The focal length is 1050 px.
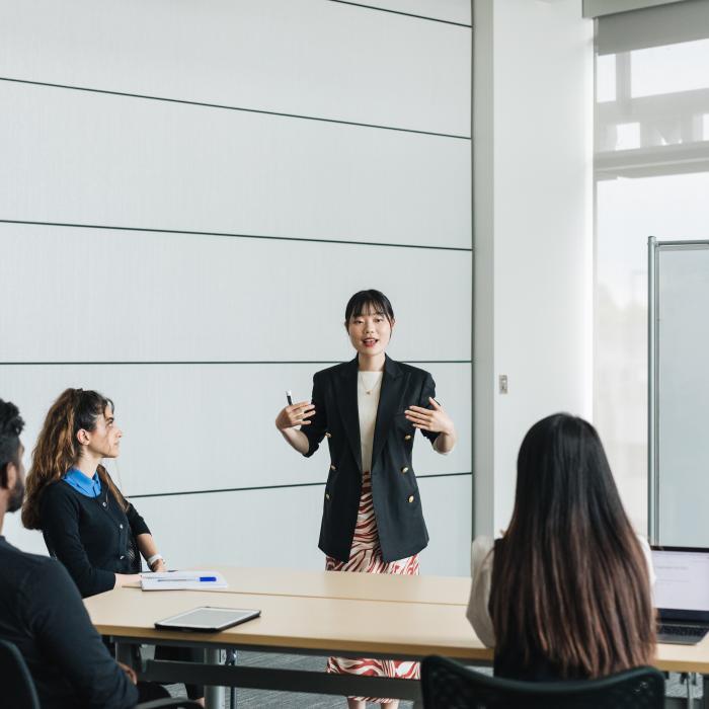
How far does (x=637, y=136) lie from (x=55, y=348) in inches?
131

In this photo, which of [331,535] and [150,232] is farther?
[150,232]

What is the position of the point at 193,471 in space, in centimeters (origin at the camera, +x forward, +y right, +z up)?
(492, -75, -55)

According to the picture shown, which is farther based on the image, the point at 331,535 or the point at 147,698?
the point at 331,535

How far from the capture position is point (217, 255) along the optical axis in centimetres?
500

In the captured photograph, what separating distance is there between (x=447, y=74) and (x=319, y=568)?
8.89 feet

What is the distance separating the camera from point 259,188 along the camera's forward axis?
5137 millimetres

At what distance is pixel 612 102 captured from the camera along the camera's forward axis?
584cm

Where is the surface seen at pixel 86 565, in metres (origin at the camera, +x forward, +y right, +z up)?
(3.12, -0.80, -0.63)

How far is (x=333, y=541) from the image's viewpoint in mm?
3516

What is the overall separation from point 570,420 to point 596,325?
13.5 ft

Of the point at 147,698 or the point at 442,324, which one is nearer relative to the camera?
the point at 147,698

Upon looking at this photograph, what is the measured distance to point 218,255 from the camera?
16.4ft

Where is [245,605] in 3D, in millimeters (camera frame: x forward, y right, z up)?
(2887, -300, -692)

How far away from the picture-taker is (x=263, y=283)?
5133 millimetres

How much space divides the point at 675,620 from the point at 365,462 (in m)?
1.28

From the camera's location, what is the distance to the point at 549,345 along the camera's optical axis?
578 centimetres

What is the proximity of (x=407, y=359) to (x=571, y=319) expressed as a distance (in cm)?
101

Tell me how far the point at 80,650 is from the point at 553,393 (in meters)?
4.16

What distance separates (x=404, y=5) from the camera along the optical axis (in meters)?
5.53

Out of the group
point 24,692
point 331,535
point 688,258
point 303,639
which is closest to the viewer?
point 24,692

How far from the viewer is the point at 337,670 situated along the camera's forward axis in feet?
11.1

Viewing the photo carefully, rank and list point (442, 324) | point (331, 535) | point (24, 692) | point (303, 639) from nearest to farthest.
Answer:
point (24, 692)
point (303, 639)
point (331, 535)
point (442, 324)
